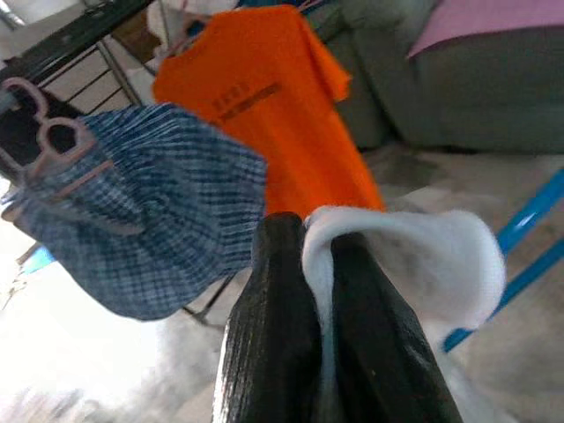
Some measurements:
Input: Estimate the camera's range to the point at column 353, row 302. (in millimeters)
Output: It's 61 mm away.
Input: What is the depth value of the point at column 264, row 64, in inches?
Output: The camera is 29.1 in from the point at column 264, row 64.
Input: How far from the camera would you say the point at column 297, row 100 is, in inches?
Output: Estimated at 30.7 in.
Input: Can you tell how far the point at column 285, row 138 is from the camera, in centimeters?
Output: The camera is 81.7 cm from the point at column 285, row 138.
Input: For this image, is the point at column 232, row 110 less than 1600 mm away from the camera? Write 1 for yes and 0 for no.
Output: 1
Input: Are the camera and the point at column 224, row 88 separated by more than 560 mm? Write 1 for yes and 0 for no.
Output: 1
